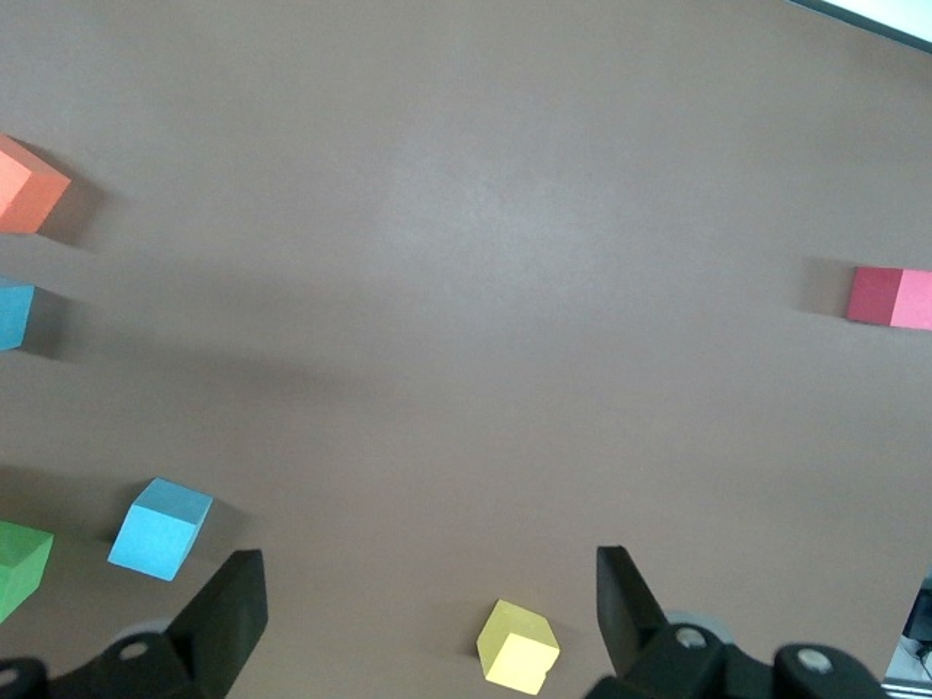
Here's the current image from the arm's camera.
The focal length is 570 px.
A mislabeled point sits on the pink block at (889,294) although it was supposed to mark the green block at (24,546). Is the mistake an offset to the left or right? right
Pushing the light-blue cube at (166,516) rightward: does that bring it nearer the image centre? yes
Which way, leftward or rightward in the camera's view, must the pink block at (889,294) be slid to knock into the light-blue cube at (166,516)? leftward
